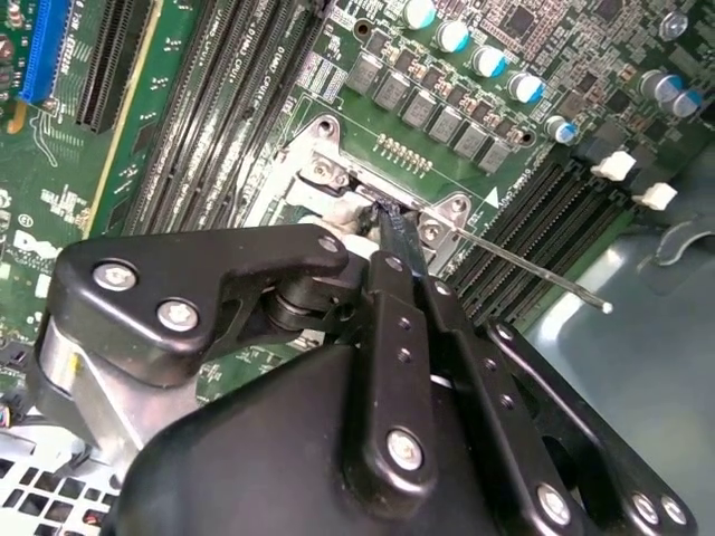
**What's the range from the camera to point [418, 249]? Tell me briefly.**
Along the camera's viewing axis, point [418, 249] is 0.148 meters out.

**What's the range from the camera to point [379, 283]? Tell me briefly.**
Along the camera's viewing axis, point [379, 283] is 0.111 meters out.

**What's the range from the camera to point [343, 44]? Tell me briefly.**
Along the camera's viewing axis, point [343, 44] is 0.138 meters out.

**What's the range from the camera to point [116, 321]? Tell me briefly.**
Along the camera's viewing axis, point [116, 321] is 0.066 meters out.

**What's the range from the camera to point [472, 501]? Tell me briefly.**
Along the camera's viewing axis, point [472, 501] is 0.071 meters out.

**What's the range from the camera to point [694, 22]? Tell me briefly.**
Along the camera's viewing axis, point [694, 22] is 0.136 meters out.

